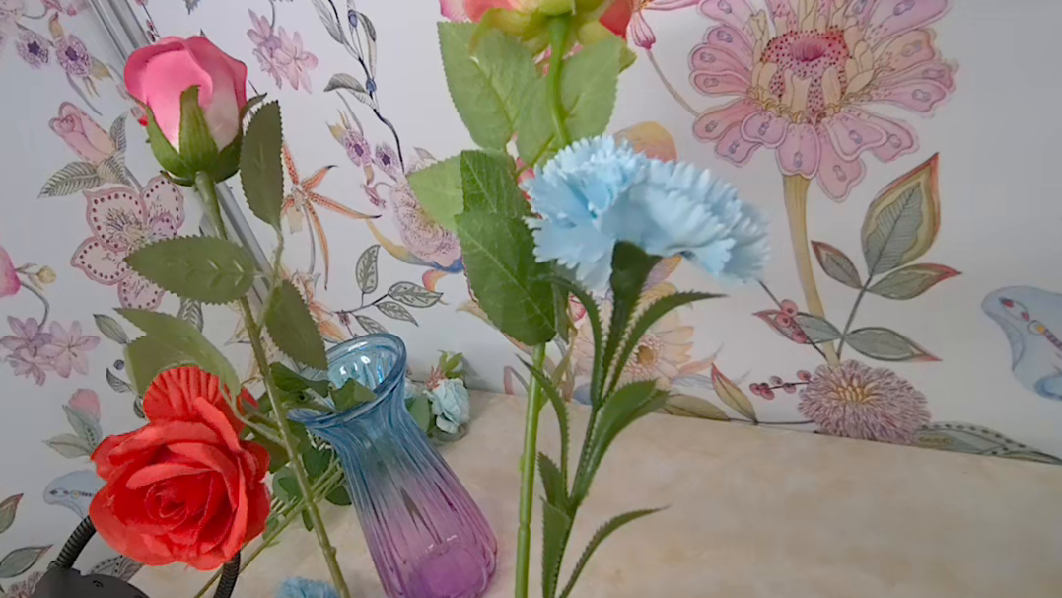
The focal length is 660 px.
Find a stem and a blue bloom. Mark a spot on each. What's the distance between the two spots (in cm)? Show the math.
Stem: pixel (204, 185), depth ≈ 29.7 cm
Blue bloom: pixel (604, 196), depth ≈ 18.8 cm
Gap in the image plane ≈ 15.7 cm
Depth gap = 29.7 − 18.8 = 10.9 cm
Distance = √(gap in the image plane² + depth gap²) = √(15.7² + 10.9²) = 19.1 cm
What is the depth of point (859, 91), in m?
0.415
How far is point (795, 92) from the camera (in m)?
0.437
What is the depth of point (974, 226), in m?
0.420
